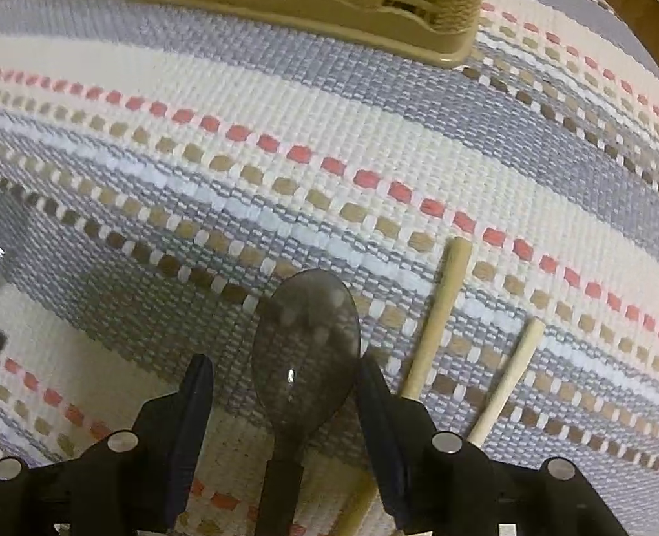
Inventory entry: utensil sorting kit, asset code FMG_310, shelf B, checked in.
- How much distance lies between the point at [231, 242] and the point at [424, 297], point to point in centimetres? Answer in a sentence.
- The distance from the point at [231, 242] to the point at [424, 297] is 6.7 cm.
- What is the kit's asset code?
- FMG_310
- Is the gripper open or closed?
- It is open.
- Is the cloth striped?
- Yes, the cloth has stripes.
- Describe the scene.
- A dark, translucent spoon and two thin, light tan sticks lie on a woven striped cloth in grey, cream, red and brown. Black gripper fingers reach in from the bottom edge. Part of an olive-tan plastic object shows at the top.
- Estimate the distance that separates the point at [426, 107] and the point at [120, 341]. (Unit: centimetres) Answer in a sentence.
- The straight-line distance between the point at [426, 107] and the point at [120, 341] is 14.4 cm.
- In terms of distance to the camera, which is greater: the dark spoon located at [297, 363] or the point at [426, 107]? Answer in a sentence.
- From the camera's viewpoint, the farther of the dark spoon located at [297, 363] and the point at [426, 107] is the point at [426, 107].
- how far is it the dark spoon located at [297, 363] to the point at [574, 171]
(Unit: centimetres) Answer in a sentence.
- Measured point to point, the dark spoon located at [297, 363] and the point at [574, 171] are 13.7 cm apart.
